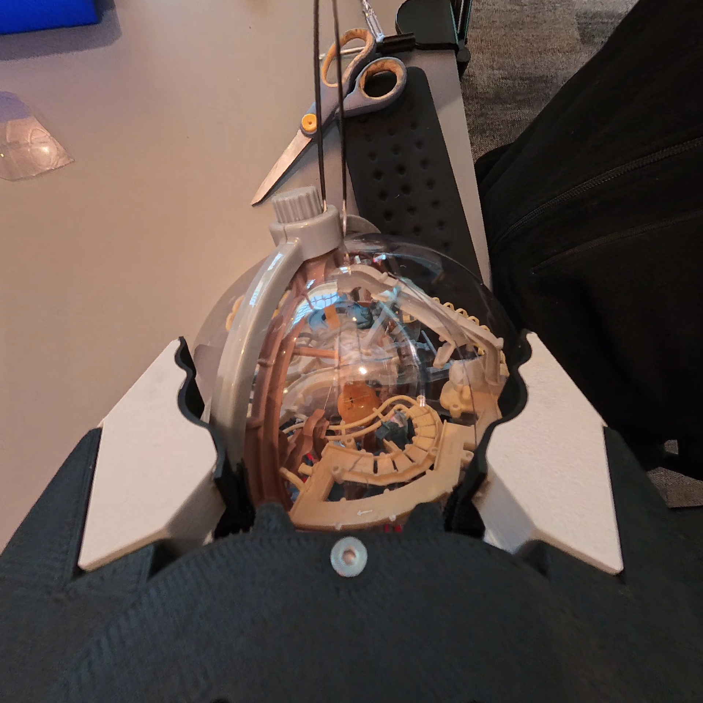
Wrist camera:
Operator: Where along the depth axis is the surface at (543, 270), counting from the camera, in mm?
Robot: 247mm
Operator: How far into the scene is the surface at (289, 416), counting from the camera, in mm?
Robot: 120mm
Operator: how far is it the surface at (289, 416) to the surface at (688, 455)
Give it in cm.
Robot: 32.5cm
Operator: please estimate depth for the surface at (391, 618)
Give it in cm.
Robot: 4.3cm
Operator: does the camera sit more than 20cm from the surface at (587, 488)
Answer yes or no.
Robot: no
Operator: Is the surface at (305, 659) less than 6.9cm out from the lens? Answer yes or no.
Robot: yes
